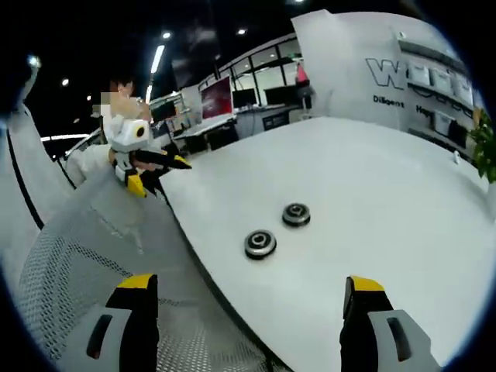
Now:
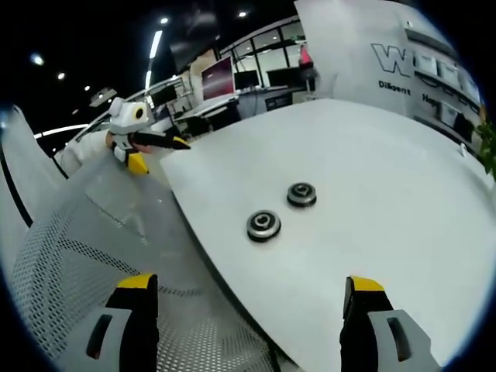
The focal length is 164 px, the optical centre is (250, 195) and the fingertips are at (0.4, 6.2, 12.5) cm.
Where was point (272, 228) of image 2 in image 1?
[268, 246]
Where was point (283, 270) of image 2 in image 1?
[279, 286]
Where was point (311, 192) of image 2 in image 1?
[305, 212]
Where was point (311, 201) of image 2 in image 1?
[305, 221]
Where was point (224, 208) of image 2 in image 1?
[222, 228]
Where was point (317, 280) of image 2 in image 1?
[313, 294]
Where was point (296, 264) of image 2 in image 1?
[292, 280]
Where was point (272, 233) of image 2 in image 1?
[268, 251]
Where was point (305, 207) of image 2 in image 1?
[300, 226]
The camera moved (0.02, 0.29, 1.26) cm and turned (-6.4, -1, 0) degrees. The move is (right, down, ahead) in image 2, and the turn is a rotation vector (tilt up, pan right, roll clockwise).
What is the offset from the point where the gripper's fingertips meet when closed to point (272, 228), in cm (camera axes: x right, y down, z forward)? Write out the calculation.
In image 1: (268, 246)
Lens distortion: small
With the camera's turn undone = (268, 246) rotated by (6.4, 1, 0) degrees = (270, 227)
Disparity in x = 270 - 272 = -2 px, too small to triangulate
Depth by eye ≈ 19.0 cm
Right of the camera = (x - centre x) × depth / focal length = (272 - 250) × 19.0 / 164 = 2.5 cm
Down from the camera = (y - centre y) × depth / focal length = (228 - 195) × 19.0 / 164 = 3.8 cm
Offset = (right, down, depth) - fingertips = (2.5, 3.8, 19.0) - (0.4, 6.2, 12.5) = (2.1, -2.4, 6.5) cm
Would closing now pinch that exact spot? no
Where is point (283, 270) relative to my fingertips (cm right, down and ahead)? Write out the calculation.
In image 1: (279, 286)
Lens distortion: too large to triangulate
Depth by eye ≈ 16.6 cm
Right of the camera ≈ 3.7 cm
Down from the camera ≈ 8.3 cm
Offset = (right, down, depth) - fingertips = (3.7, 8.3, 16.6) - (0.4, 6.2, 12.5) = (3.3, 2.1, 4.1) cm
Would closing now pinch that exact spot? no
